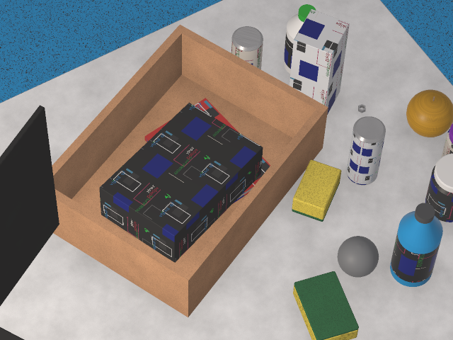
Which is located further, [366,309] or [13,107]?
[13,107]

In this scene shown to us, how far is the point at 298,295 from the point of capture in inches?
98.13

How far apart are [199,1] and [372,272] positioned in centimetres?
161.3

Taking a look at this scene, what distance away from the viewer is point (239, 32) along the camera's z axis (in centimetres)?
264.8

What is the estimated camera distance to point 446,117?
8.697 ft

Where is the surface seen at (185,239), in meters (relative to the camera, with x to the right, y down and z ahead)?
(-0.066, 0.111, 2.487)

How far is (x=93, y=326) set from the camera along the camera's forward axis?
248.7cm

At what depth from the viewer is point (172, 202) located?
2.484 meters

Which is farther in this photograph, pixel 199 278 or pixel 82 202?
pixel 82 202

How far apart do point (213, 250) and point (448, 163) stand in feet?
1.380

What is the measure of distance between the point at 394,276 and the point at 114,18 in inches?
64.69

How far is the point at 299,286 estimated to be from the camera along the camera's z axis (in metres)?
2.496

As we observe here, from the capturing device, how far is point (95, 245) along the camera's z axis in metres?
2.512

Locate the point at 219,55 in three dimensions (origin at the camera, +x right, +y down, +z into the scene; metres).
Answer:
(-0.013, -0.193, 2.643)

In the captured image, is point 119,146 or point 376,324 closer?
point 376,324

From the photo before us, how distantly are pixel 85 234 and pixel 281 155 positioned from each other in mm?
340

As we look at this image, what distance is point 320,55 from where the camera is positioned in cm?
257.0
